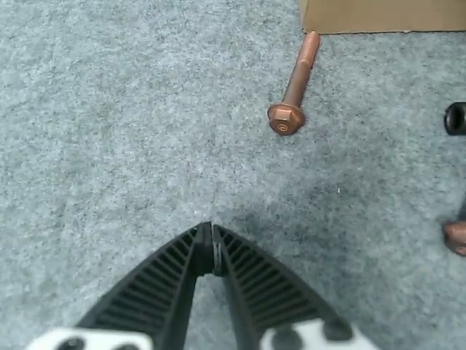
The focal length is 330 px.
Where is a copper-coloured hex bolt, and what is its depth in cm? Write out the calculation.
Pixel: (453, 230)
Edges: (454, 222), (454, 251)
Size in the image = 251 - 222 = 29 px
True size ≈ 1.4 cm
Depth = focal length × true size / size in the image = 330 × 1.4 / 29 = 15.9 cm
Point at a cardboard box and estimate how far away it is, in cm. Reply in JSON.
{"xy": [322, 16], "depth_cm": 20.3}
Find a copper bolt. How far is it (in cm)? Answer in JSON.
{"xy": [285, 114], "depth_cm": 17.7}
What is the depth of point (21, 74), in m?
0.21
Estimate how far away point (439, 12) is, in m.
0.20
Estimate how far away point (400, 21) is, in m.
0.21
